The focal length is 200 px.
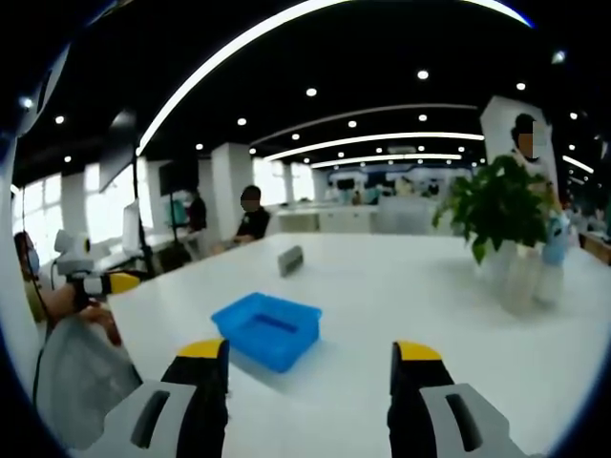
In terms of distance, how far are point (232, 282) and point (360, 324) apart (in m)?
0.42

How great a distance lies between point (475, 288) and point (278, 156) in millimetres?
5440

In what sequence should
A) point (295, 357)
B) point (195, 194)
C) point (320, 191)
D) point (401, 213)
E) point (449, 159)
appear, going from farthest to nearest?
point (320, 191) > point (449, 159) > point (195, 194) > point (401, 213) > point (295, 357)

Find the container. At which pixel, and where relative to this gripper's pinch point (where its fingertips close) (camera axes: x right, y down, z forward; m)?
(267, 329), offset (-0.082, 0.102, 0.231)

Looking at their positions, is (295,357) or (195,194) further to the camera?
(195,194)

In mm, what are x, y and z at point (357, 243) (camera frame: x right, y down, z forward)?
(230, 0, 930)

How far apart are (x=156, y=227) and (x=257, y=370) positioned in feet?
13.71

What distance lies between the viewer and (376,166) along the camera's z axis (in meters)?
4.79

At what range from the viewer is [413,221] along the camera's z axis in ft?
4.87

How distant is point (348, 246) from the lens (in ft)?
2.96

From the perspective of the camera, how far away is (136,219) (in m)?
0.67

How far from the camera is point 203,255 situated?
232.3 cm

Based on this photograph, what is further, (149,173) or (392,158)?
(392,158)

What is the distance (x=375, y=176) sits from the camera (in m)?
4.87

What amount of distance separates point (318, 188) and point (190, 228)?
4135 millimetres

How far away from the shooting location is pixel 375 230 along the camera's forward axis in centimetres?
277.5

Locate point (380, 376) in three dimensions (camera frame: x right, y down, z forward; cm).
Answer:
(9.9, 18.3, 22.2)

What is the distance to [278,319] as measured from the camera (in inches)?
15.03
